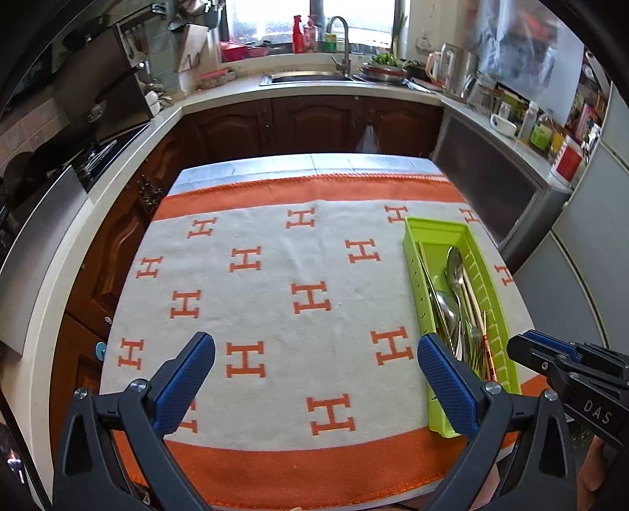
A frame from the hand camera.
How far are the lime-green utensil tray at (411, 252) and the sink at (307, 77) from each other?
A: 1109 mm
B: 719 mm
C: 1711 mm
A
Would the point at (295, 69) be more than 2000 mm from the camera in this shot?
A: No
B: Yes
A
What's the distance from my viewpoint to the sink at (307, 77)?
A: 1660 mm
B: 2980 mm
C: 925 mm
C
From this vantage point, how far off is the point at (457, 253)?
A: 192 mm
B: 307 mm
B
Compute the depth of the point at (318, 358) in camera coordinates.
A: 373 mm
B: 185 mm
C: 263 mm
C
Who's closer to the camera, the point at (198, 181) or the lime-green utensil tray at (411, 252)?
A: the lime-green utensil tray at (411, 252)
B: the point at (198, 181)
A
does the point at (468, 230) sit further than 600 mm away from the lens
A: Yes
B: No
B
